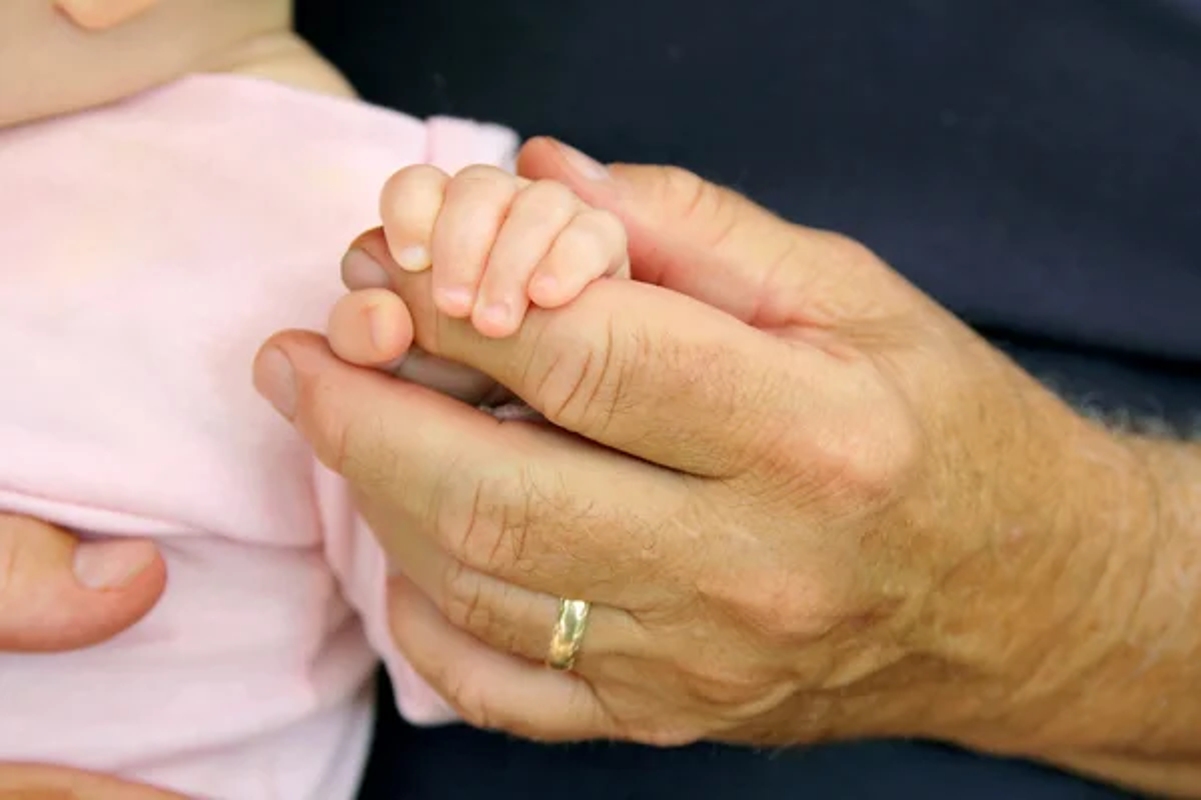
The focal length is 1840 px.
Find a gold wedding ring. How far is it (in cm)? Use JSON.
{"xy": [569, 633], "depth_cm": 38.5}
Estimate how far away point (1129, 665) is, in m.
0.458
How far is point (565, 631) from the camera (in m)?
0.385
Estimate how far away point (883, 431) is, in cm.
38.2
